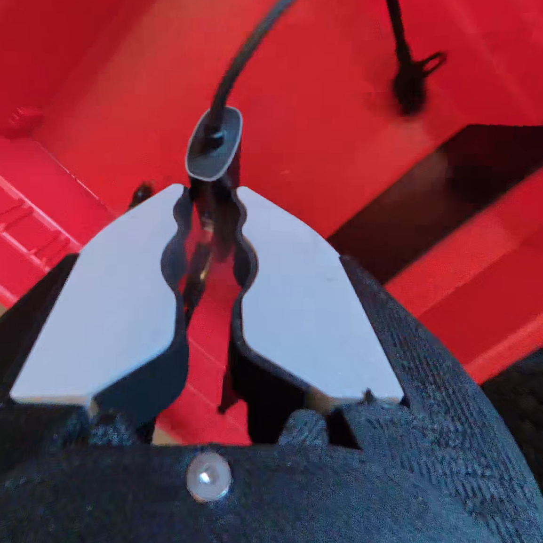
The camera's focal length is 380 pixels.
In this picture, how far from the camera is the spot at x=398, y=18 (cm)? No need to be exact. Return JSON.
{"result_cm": 17}
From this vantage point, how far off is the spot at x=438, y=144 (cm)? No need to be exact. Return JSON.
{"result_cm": 22}
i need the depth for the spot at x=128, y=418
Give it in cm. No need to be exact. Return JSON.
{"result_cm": 7}
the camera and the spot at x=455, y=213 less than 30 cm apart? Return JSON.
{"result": true}
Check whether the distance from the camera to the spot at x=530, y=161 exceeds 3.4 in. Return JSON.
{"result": true}
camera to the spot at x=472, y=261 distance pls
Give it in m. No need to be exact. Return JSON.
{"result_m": 0.26}
